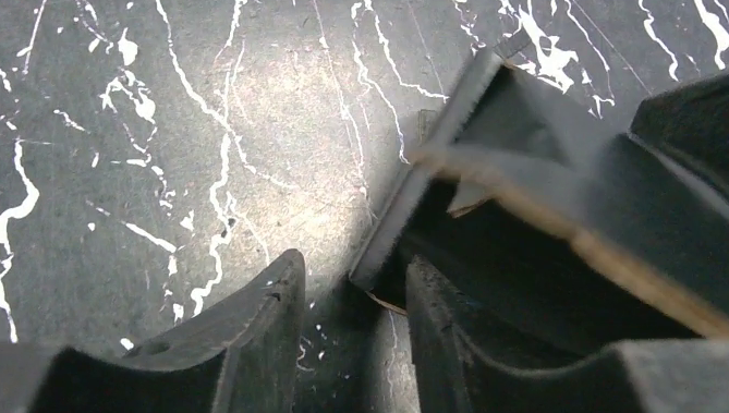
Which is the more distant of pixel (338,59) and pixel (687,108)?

Pixel (338,59).

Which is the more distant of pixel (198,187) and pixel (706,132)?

Pixel (198,187).

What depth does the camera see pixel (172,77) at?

6.5 inches.

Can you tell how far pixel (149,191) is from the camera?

6.1 inches.

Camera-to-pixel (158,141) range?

6.3 inches.

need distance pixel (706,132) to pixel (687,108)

0.3 inches.

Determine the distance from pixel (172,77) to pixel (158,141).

0.9 inches.

